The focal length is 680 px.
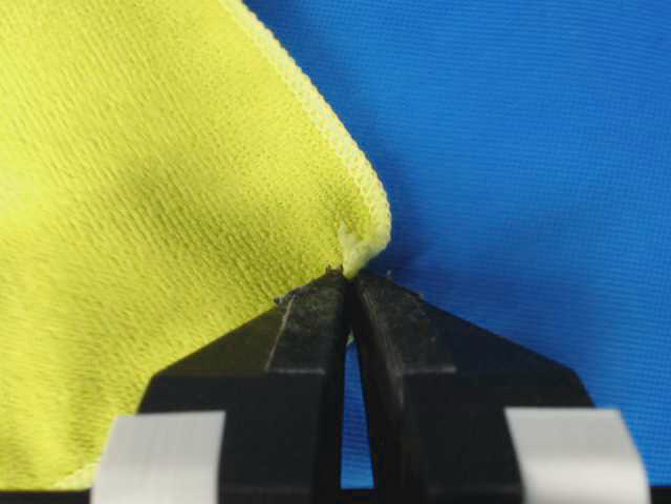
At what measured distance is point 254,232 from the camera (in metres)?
0.173

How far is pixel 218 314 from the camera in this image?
0.172m

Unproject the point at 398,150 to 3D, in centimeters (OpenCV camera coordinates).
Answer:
(1.7, -2.7, 16.7)

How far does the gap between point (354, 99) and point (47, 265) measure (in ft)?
0.291

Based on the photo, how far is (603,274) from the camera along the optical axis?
16.3 cm

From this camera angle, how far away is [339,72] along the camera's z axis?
169mm

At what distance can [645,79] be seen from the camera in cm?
16.7

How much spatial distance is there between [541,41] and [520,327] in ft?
0.231

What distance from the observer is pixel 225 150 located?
6.90 inches

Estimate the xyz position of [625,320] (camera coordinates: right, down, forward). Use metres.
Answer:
(0.070, 0.014, 0.162)

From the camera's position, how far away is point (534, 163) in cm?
16.6

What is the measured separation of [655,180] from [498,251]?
1.65 inches

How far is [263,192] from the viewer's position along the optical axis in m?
0.174

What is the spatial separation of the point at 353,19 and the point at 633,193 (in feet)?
0.265

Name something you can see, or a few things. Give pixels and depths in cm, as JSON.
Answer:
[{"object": "towel", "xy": [158, 232], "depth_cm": 17.3}]
